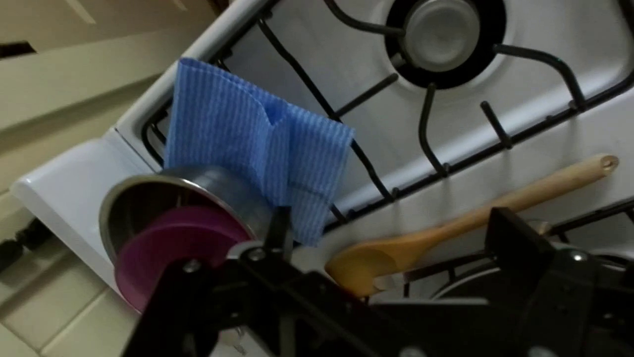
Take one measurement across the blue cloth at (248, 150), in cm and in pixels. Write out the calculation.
Physical size ≈ 17.8 cm
Edge pixels: (171, 115), (335, 189)
Apparent size = √((335 - 171)² + (189 - 115)²) = 180 px
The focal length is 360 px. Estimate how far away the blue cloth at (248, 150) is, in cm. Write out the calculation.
Distance = focal length · physical size / apparent size = 360 · 17.8 / 180 = 35.6 cm
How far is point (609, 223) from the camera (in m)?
0.342
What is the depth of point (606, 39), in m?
0.281
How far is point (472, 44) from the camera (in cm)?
30.7
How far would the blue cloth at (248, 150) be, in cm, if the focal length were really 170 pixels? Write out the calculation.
Distance = focal length · physical size / apparent size = 170 · 17.8 / 180 = 16.8 cm
